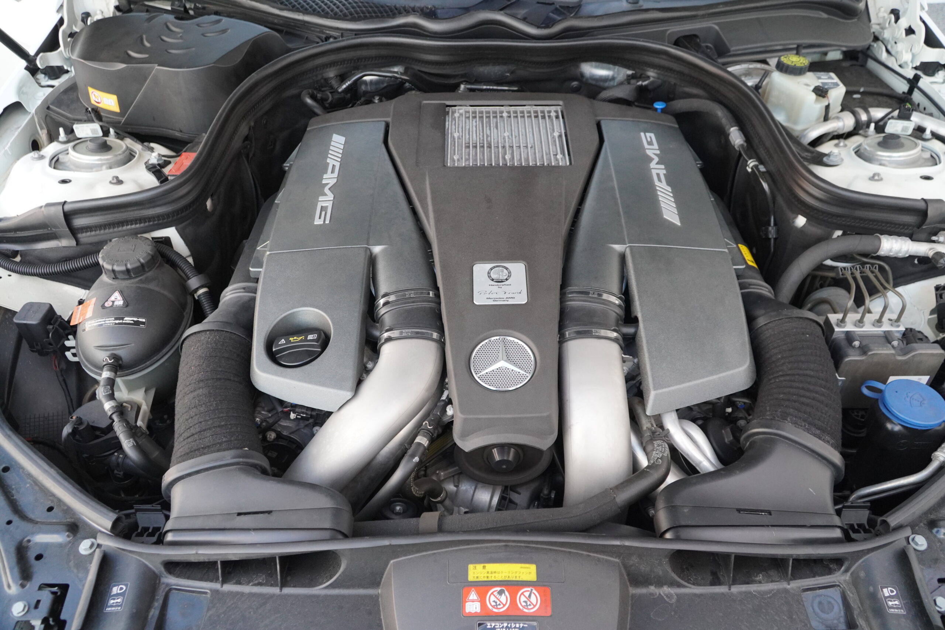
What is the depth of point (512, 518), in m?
0.752
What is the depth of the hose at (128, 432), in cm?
82.0
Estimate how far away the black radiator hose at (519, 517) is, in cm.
78.7
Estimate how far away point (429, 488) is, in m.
0.850
